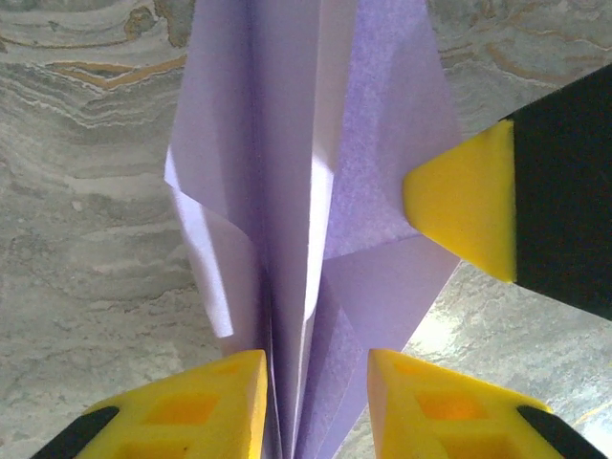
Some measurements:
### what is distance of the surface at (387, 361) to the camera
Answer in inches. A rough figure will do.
Approx. 3 inches

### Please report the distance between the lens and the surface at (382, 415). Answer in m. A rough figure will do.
Approx. 0.08 metres

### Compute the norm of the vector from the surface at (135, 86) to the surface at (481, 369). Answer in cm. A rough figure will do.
Approx. 17 centimetres

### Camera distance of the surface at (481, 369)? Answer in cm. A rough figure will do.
Approx. 16 centimetres

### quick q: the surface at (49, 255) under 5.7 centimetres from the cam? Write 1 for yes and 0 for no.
0

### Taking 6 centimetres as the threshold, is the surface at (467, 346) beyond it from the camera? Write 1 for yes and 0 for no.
1

